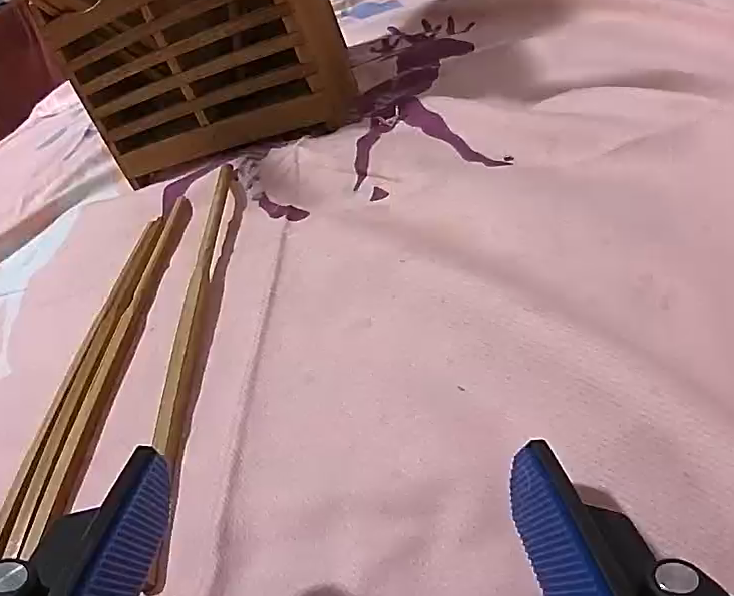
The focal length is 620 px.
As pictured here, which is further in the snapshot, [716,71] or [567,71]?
[567,71]

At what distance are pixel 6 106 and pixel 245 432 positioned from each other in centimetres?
205.9

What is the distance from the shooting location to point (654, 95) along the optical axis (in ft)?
0.718

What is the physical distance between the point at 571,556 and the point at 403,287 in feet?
0.383

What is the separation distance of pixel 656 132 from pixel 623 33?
4.24 inches

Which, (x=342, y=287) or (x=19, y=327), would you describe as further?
(x=19, y=327)

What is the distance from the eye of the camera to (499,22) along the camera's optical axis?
0.343 metres

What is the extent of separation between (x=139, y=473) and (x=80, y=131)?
521 mm

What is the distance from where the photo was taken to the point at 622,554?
0.265ft

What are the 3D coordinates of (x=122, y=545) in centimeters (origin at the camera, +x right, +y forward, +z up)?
(-3.9, 8.8, -4.0)

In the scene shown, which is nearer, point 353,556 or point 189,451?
point 353,556

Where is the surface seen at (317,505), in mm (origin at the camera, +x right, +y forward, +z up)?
(-12, 142, -50)

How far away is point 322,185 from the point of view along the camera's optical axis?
0.864 ft

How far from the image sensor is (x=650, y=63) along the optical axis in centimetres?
24.5

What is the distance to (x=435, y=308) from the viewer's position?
180mm

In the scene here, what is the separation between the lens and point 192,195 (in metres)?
0.302

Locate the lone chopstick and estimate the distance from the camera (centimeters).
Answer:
(192, 337), 21.1 centimeters

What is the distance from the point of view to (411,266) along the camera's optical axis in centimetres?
19.7
